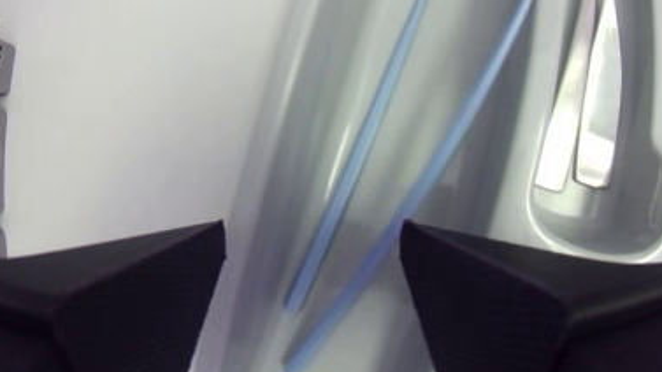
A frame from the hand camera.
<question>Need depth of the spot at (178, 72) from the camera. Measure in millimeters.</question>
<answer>200mm.</answer>
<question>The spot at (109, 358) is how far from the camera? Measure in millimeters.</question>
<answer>55mm.</answer>
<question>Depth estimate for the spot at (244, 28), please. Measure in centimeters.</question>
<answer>19.2cm.</answer>
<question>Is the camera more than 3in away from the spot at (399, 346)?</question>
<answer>Yes.</answer>
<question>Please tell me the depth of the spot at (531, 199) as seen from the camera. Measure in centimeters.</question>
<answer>11.1cm.</answer>
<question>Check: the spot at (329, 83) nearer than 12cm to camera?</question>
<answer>No.</answer>
